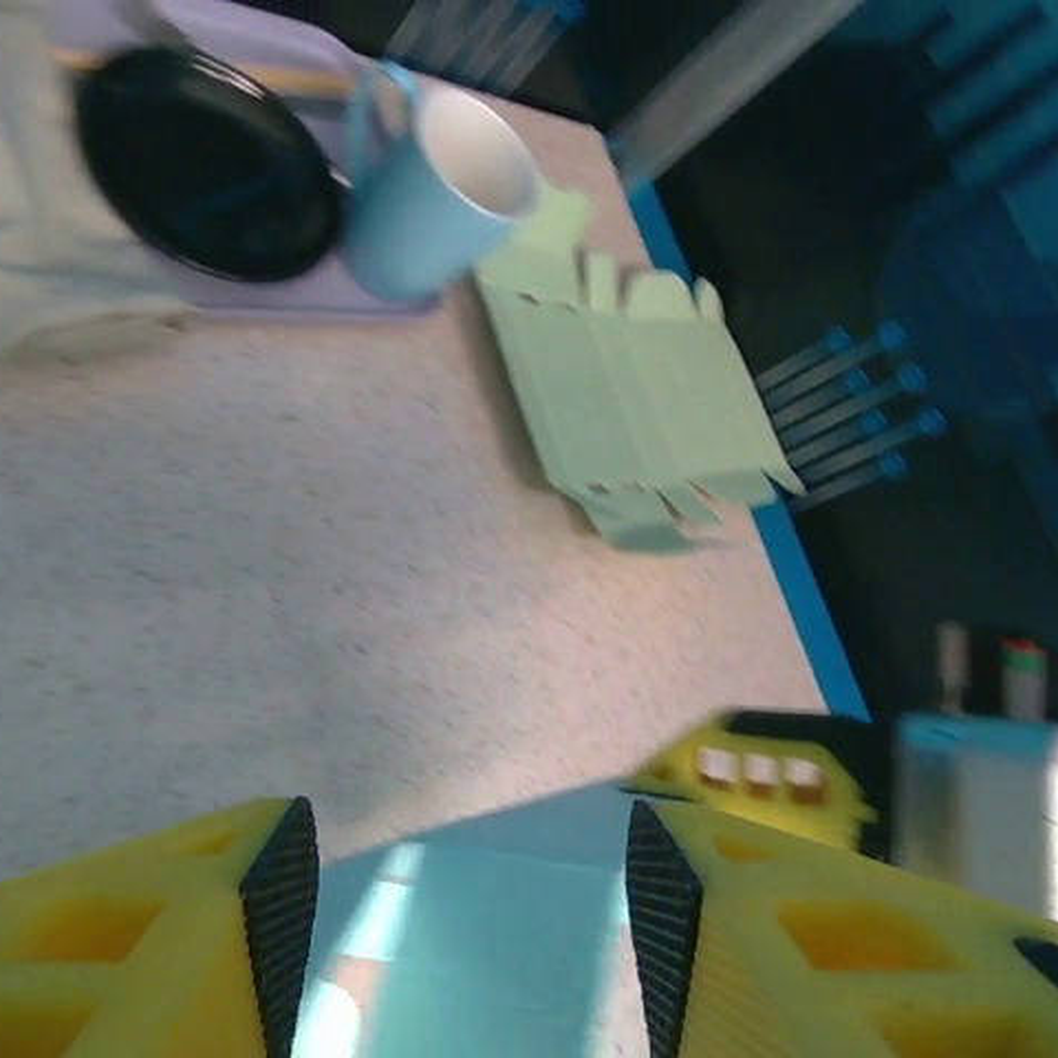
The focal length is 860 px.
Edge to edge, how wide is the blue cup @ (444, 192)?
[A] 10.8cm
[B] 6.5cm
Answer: [A]
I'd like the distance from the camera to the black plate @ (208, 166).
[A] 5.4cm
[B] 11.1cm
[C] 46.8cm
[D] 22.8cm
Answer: [C]
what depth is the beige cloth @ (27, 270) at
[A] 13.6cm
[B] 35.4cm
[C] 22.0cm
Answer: [B]
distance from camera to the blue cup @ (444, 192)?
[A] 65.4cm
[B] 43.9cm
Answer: [B]
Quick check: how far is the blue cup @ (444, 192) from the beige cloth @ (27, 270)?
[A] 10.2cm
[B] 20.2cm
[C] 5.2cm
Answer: [B]
